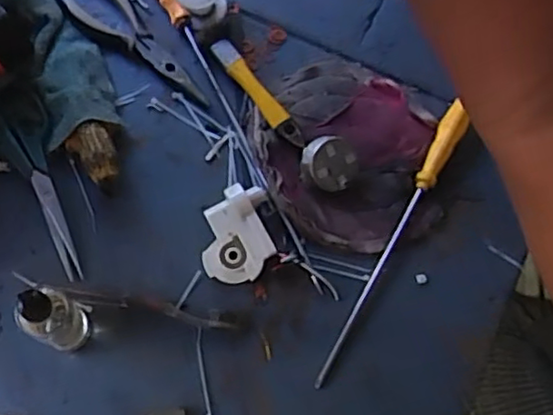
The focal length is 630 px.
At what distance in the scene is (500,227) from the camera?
23.22 inches

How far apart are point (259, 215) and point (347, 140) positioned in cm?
11.4

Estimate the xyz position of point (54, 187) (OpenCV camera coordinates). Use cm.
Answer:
(-20.5, -1.9, 56.5)

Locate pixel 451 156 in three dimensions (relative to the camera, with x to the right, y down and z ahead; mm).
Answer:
(159, -47, 601)

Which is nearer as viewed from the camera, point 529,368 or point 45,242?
point 45,242

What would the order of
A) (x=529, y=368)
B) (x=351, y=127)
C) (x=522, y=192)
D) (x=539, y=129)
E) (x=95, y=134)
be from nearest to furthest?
(x=539, y=129)
(x=522, y=192)
(x=95, y=134)
(x=351, y=127)
(x=529, y=368)

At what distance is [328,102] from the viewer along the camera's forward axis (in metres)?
0.621

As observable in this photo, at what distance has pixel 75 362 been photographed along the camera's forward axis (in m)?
0.527

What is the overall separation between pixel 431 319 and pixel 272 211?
16.8 centimetres

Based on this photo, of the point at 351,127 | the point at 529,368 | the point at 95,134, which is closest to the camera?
the point at 95,134

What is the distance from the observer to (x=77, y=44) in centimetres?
60.7

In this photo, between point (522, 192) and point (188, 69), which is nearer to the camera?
point (522, 192)

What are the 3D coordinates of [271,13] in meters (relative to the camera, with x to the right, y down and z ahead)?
(-0.007, -0.204, 0.669)

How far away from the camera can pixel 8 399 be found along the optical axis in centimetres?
50.9

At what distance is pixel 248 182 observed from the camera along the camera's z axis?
58.9 cm

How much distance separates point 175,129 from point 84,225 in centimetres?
12.8

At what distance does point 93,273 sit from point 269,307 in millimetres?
159

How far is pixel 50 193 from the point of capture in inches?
22.14

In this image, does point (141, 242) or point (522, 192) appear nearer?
point (522, 192)

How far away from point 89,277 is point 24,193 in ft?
0.335

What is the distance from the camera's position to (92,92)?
22.92 inches

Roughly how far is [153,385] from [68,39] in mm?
343

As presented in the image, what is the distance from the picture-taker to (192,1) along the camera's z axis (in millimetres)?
619
